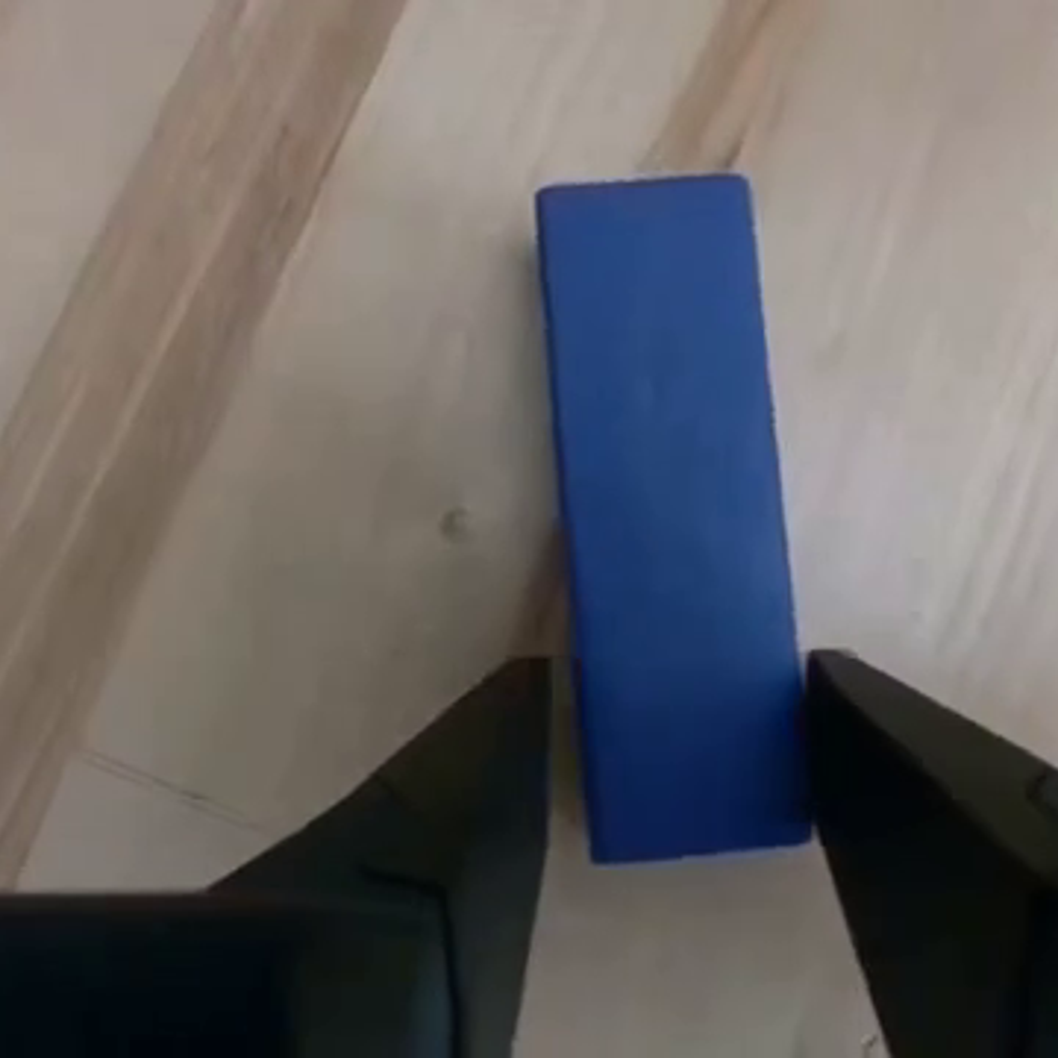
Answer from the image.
**I need the length of the long dark blue block. Use cm.**
7.4 centimetres

**What gripper opening do I need for the long dark blue block? Use cm.**
2.4 centimetres

